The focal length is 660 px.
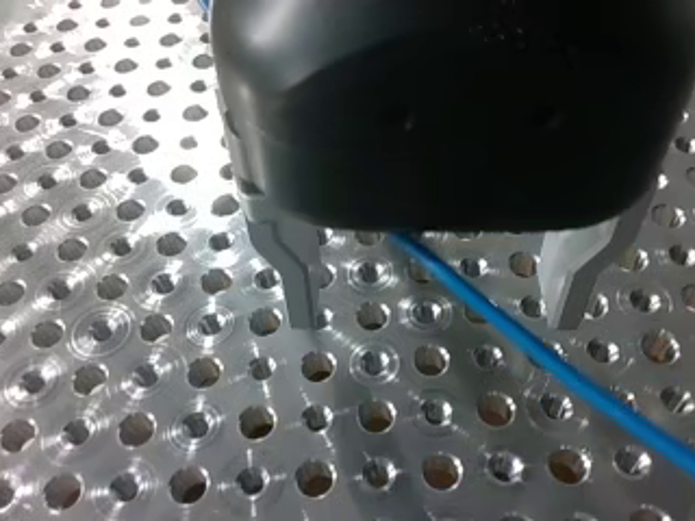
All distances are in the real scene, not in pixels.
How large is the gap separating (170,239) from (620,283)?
127 millimetres

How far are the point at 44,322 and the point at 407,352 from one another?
9.8cm

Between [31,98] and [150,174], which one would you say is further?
[31,98]

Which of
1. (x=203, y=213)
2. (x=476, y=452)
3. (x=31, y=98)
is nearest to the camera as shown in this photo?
(x=476, y=452)

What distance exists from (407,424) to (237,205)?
0.087 m

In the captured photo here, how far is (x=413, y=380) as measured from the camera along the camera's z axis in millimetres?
161

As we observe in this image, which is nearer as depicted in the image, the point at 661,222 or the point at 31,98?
the point at 661,222

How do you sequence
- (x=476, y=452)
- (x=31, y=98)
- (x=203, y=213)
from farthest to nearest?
(x=31, y=98) → (x=203, y=213) → (x=476, y=452)

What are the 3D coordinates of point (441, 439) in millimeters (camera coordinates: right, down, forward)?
(22, 42, 152)

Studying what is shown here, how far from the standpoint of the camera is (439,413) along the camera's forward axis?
0.157 metres

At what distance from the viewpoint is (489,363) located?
164 mm

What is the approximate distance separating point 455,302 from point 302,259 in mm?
48

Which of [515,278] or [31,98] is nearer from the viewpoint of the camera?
[515,278]

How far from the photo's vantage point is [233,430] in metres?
0.158

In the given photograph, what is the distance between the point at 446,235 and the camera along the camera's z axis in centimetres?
18.8

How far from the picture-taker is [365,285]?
0.591 feet

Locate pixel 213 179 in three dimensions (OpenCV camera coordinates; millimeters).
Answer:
(-42, -25, 210)

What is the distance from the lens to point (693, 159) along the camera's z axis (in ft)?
0.650

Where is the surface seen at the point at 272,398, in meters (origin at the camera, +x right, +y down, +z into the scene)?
(-0.018, 0.034, 0.162)

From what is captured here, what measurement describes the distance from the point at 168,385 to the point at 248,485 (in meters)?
0.033

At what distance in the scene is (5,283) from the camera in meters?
0.191

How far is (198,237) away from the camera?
0.196m

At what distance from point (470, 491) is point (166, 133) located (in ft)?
0.497
